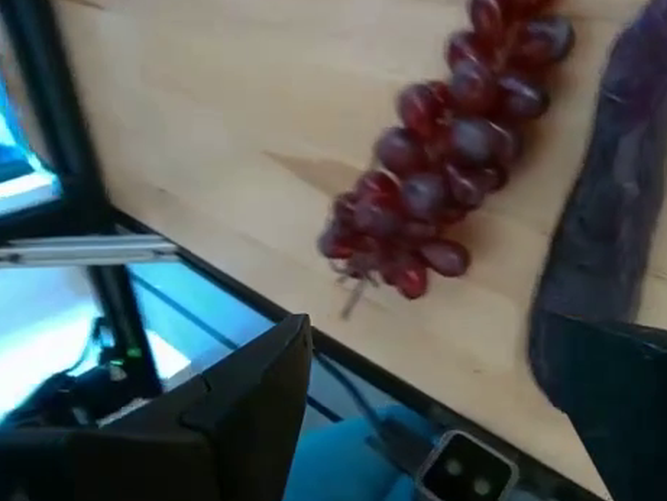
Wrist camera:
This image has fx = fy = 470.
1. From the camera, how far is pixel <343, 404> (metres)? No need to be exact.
0.35 m from the camera.
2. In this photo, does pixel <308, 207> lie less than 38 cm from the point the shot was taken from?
yes
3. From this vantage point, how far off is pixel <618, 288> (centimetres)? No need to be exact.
It's 15 cm away.
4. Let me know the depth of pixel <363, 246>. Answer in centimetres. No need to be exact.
Roughly 21 cm from the viewpoint.
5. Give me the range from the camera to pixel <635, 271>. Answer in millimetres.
156 mm or so.
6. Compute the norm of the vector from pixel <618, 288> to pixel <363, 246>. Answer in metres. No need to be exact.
They're about 0.10 m apart.
